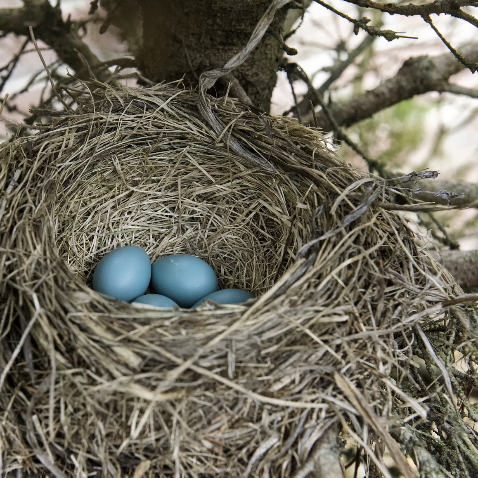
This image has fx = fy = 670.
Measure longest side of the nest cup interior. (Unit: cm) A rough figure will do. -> 10
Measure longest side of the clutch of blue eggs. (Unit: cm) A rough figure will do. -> 6
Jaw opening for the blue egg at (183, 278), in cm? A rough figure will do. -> 2
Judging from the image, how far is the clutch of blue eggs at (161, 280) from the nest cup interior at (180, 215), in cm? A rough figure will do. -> 3
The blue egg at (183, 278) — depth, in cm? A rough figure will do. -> 26
